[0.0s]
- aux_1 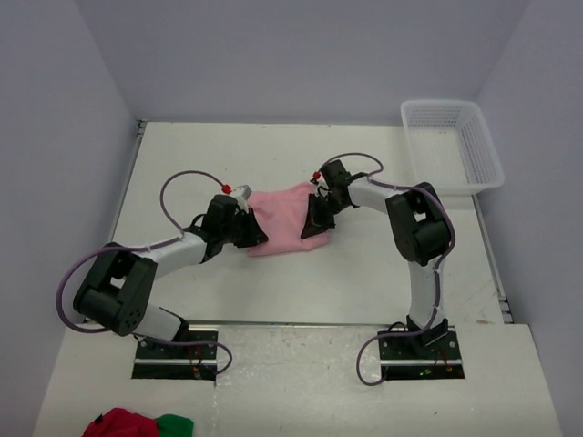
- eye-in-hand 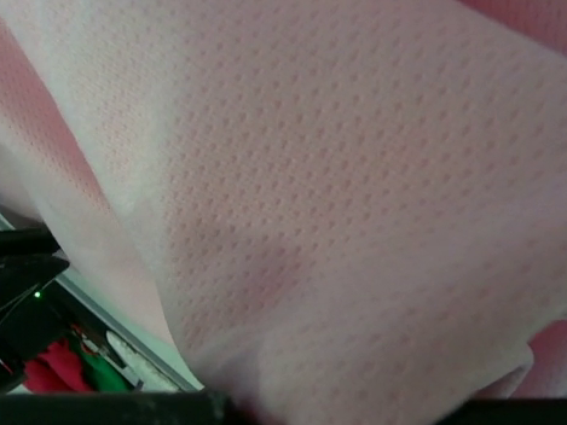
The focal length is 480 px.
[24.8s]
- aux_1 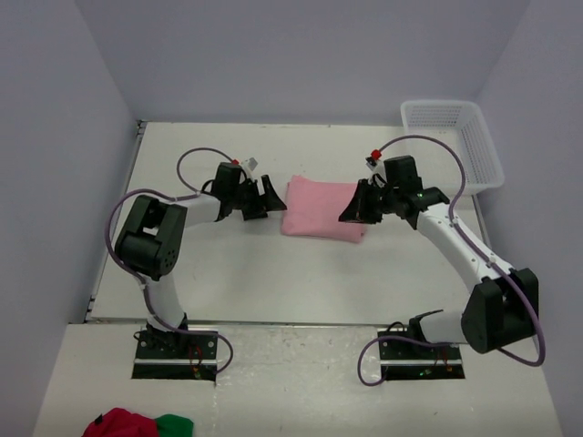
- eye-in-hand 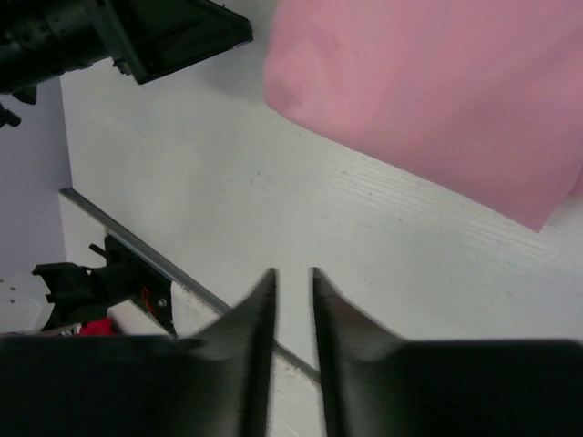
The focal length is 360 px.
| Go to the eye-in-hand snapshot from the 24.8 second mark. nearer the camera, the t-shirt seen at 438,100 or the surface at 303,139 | The t-shirt seen at 438,100 |
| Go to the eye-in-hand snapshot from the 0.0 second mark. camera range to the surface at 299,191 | 7.4 cm |
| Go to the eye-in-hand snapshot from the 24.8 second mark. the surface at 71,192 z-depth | 70.7 cm |
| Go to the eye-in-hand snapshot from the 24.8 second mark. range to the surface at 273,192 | 35.9 cm |
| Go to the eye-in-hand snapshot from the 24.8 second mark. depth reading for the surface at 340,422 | 6.2 cm |
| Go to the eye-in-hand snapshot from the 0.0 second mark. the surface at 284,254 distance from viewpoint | 7.4 cm |
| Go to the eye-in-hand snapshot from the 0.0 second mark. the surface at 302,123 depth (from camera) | 7.5 cm |
